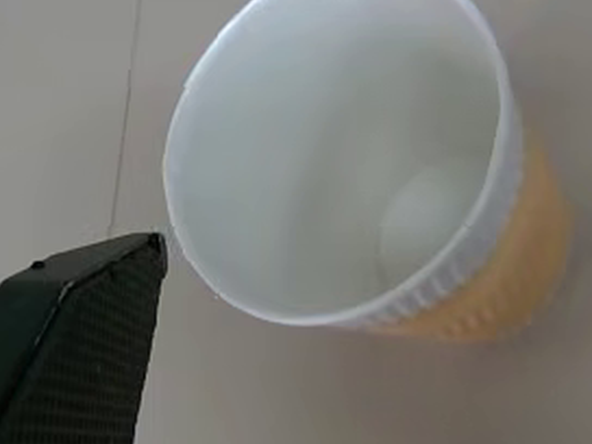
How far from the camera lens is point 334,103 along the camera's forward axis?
0.20 meters

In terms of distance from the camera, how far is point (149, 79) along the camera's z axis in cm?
30.6

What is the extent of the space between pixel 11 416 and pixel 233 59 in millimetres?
123

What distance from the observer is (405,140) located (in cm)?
21.5

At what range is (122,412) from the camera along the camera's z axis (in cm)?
9.0

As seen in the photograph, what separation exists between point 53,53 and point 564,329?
224mm

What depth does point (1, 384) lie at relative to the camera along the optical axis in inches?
2.64

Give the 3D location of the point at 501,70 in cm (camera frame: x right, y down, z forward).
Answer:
(3.5, -2.6, 14.3)

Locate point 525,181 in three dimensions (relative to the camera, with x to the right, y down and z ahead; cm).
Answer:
(4.3, -0.8, 15.6)

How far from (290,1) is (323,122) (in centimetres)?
3.5

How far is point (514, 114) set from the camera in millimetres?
145

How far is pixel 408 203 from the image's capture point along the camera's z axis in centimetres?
22.5

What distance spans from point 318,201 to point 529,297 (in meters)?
0.06

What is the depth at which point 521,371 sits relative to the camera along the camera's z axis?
0.686 feet

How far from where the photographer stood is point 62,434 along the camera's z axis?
0.242ft

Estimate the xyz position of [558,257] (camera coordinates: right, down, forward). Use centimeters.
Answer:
(6.0, 0.8, 19.2)
